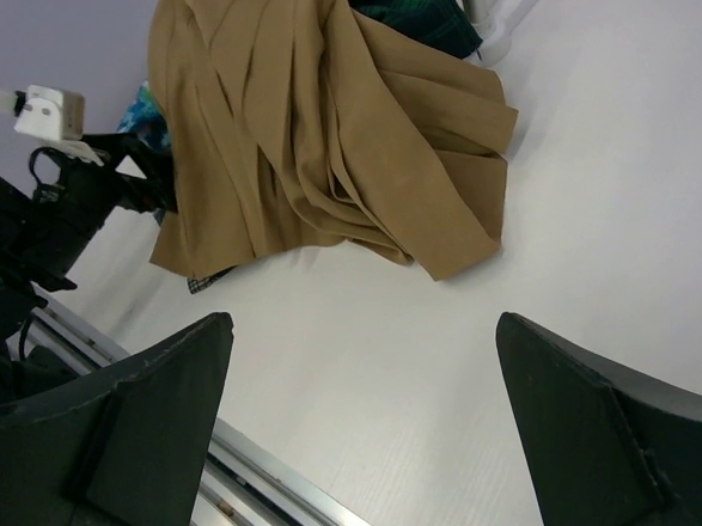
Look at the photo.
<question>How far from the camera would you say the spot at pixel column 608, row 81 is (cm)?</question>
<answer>44 centimetres.</answer>
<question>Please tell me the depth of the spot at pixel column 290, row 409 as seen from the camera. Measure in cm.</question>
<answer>43 centimetres.</answer>
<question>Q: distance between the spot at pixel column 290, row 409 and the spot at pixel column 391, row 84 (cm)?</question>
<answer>30 centimetres.</answer>
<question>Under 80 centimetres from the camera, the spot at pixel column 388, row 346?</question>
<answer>Yes.</answer>
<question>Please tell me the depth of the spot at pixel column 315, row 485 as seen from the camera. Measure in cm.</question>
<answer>39 centimetres.</answer>
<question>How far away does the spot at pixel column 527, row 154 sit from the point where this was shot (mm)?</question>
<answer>440 millimetres.</answer>
